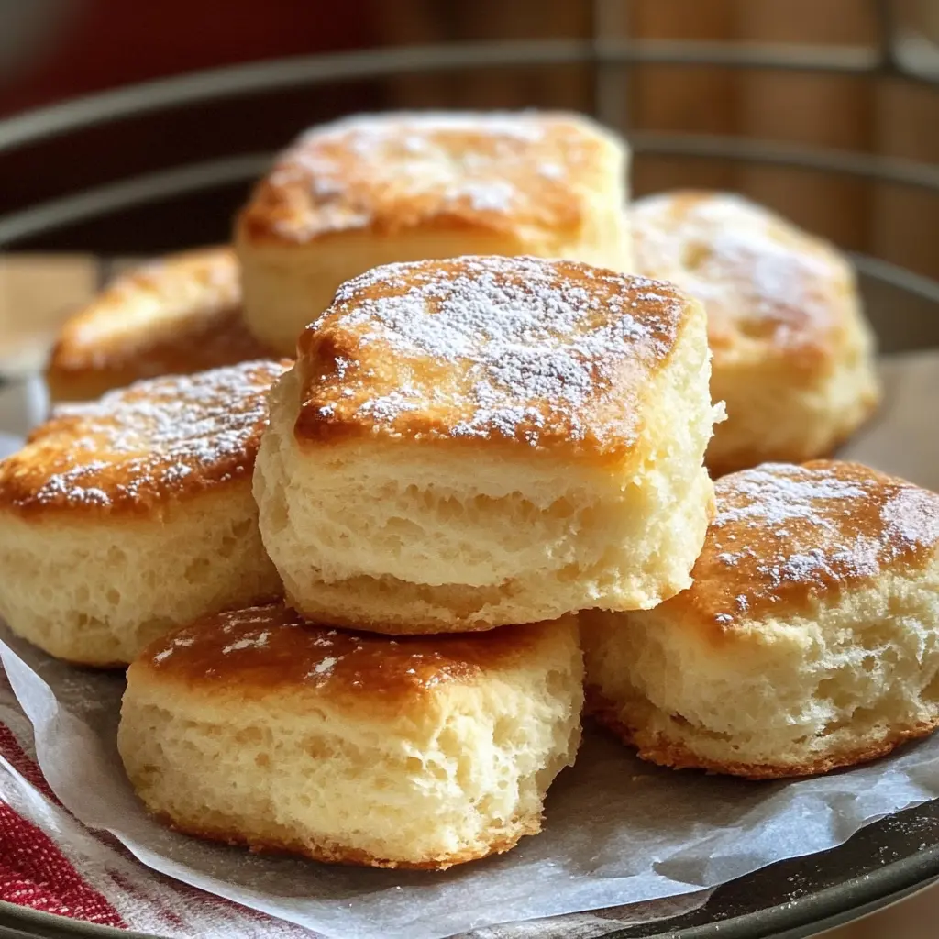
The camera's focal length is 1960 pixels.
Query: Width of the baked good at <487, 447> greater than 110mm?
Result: no
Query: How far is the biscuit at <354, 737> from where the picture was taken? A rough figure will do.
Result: around 27cm
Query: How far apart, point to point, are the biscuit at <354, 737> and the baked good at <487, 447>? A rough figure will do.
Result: around 4cm
